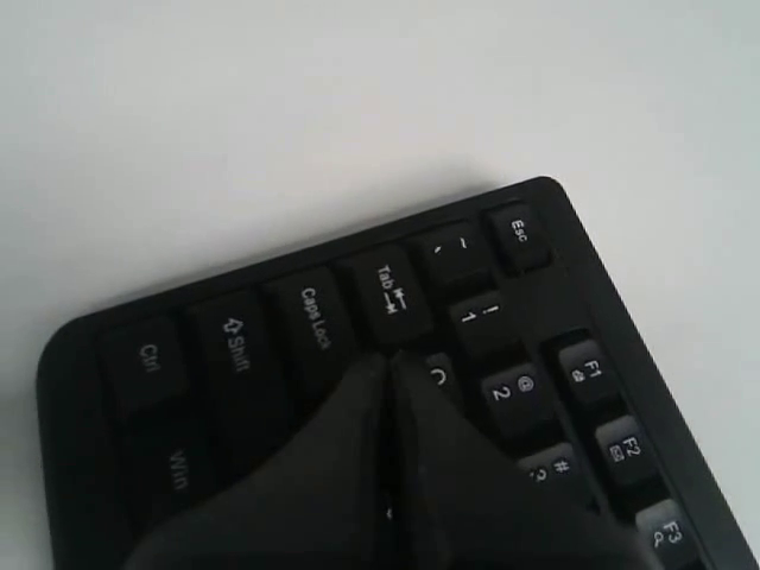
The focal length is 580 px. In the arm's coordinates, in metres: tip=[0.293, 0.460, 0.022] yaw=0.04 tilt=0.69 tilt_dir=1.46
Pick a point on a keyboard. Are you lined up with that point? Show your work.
Keyboard: at (170, 392)
Spot straight below the gripper: (368, 432)
Error right in the image ≈ -0.046 m
Error up in the image ≈ 0.008 m
Image right, in the arm's axes = (cos(yaw), sin(yaw)) = (cos(0.04), sin(0.04)) = (0.999, 0.040)
Image up, in the arm's axes = (-sin(yaw), cos(yaw)) = (-0.040, 0.999)
Move = error right × image right + error up × image up = -0.046 × (0.999, 0.040) + 0.008 × (-0.040, 0.999) = (-0.046, 0.006) m
Goal = tip + move = (0.293, 0.460) + (-0.046, 0.006) = (0.247, 0.466) m
Distance to move = √((-0.046)² + 0.006²) = 0.046 m
Lined up (within 0.02 m)? 0.046 ≥ 0.02, so no
